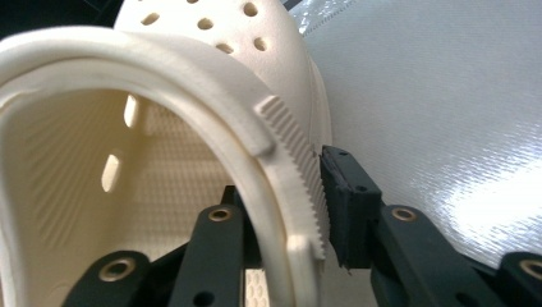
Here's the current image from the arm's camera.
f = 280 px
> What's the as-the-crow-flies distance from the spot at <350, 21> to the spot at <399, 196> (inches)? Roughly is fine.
5
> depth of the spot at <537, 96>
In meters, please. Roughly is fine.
0.11
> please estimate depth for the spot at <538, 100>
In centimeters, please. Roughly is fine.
11
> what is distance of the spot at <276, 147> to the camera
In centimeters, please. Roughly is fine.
7
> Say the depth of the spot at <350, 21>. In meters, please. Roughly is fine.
0.18
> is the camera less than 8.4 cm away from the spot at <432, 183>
No.
